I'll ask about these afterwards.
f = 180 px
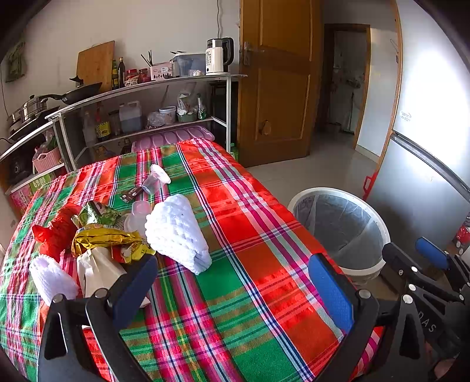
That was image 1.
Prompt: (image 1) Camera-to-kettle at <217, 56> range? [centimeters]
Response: 74.0 cm

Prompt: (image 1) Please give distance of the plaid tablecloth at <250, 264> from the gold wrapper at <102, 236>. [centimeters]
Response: 17.2 cm

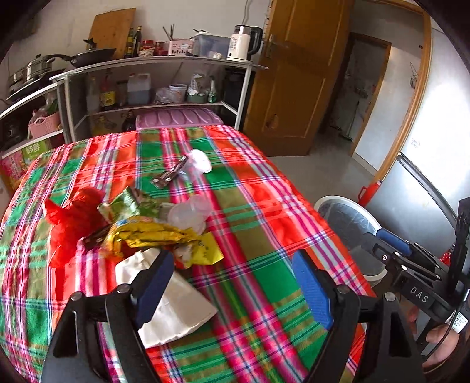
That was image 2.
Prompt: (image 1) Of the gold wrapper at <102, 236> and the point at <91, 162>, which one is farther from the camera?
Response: the point at <91, 162>

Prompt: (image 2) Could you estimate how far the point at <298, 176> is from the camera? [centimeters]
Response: 137.7 cm

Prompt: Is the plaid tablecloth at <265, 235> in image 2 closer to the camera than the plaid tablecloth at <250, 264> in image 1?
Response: no

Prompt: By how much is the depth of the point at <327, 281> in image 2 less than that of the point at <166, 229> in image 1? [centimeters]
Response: 7.0 cm

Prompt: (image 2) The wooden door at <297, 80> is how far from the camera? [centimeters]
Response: 105.2 cm

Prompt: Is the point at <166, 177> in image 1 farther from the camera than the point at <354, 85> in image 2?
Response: no

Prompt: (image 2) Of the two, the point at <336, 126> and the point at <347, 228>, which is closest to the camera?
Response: the point at <347, 228>

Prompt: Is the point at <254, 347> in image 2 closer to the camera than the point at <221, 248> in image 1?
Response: yes

